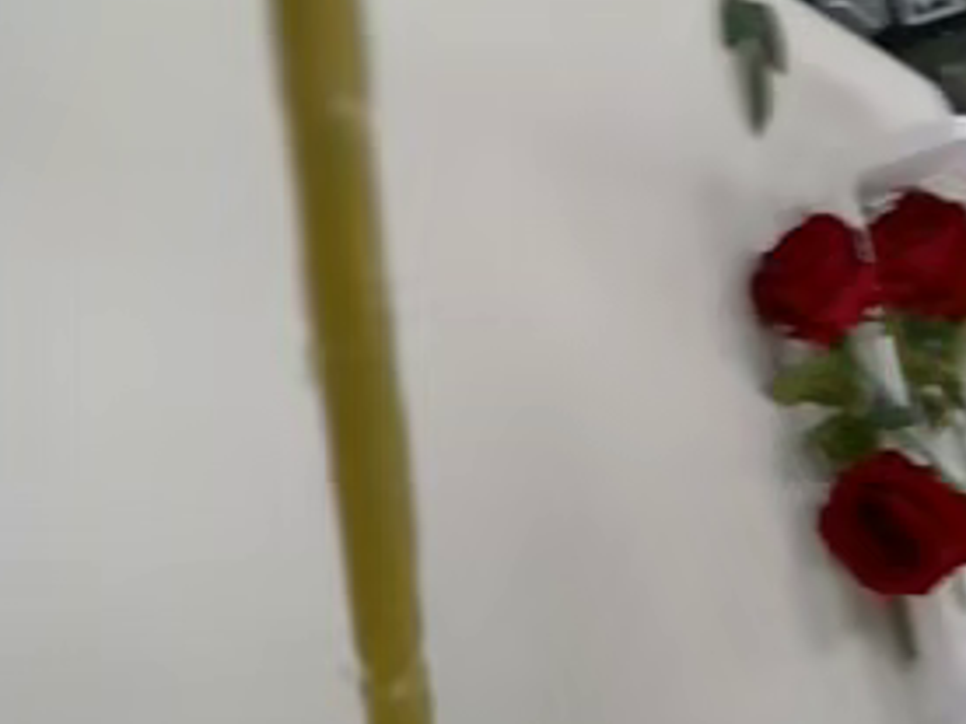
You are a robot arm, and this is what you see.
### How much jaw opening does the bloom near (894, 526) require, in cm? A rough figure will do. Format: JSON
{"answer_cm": 8}

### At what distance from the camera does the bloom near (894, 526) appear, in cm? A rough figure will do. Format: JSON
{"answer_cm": 78}

